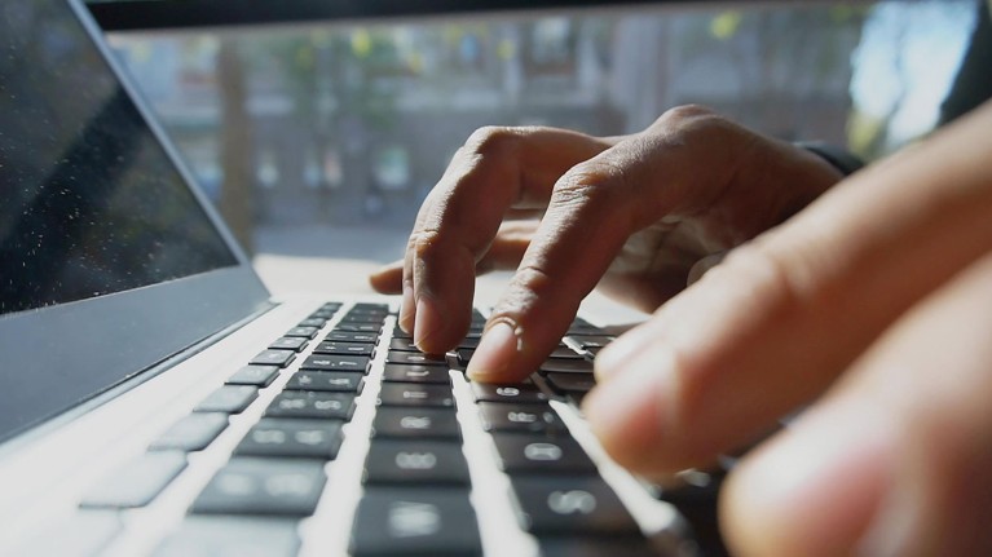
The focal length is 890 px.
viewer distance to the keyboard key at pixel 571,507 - 10.4 centimetres.
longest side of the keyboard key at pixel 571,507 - 1.5 centimetres.
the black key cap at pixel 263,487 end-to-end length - 1.6 centimetres.
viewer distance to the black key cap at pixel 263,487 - 10.7 centimetres.
